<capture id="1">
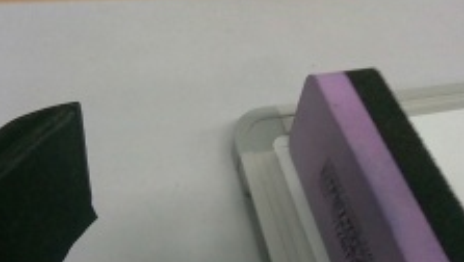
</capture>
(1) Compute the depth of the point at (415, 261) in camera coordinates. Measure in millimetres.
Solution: 124 mm
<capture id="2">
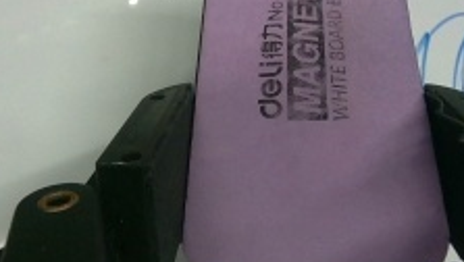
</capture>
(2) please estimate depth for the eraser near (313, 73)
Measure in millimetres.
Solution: 89 mm
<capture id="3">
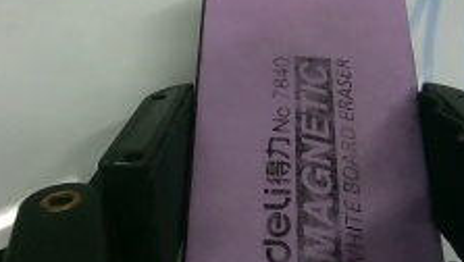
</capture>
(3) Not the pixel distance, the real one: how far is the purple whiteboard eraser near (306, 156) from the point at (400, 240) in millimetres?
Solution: 22 mm
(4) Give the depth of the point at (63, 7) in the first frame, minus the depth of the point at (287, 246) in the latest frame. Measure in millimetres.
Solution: 199 mm
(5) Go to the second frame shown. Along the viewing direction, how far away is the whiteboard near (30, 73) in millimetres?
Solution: 160 mm
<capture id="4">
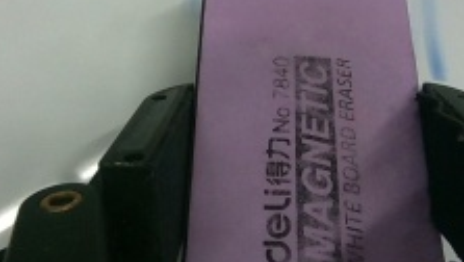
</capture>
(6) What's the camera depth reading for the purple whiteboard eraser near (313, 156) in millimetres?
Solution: 82 mm
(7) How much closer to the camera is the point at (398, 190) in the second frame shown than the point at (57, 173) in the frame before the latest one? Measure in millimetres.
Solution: 39 mm
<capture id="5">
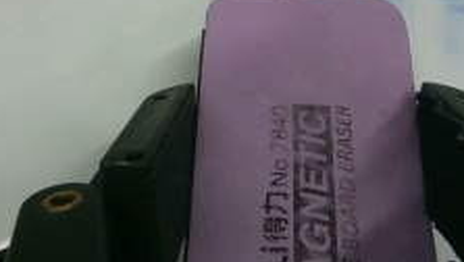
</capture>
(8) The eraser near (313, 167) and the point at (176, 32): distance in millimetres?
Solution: 78 mm
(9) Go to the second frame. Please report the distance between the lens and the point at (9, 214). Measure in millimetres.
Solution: 136 mm
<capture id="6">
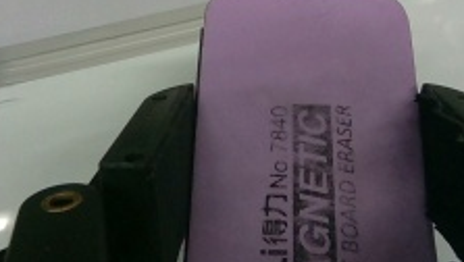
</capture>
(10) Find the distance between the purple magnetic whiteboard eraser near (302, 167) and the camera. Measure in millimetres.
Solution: 85 mm
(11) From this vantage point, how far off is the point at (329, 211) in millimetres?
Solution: 82 mm
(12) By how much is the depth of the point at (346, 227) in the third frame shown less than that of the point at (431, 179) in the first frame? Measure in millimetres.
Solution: 61 mm
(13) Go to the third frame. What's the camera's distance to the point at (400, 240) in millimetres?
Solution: 78 mm
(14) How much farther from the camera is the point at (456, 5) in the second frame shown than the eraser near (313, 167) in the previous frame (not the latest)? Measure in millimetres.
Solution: 127 mm
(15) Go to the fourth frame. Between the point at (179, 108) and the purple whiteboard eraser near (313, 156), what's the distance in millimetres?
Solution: 26 mm
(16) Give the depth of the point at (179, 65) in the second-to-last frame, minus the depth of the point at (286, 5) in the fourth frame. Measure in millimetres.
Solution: 45 mm
